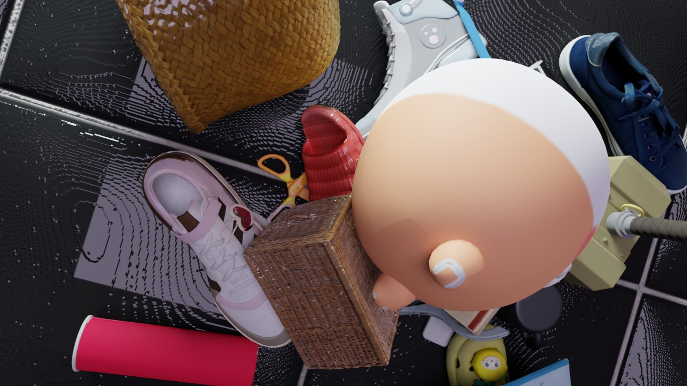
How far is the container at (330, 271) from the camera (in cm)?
60.5
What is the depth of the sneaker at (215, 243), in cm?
60.2
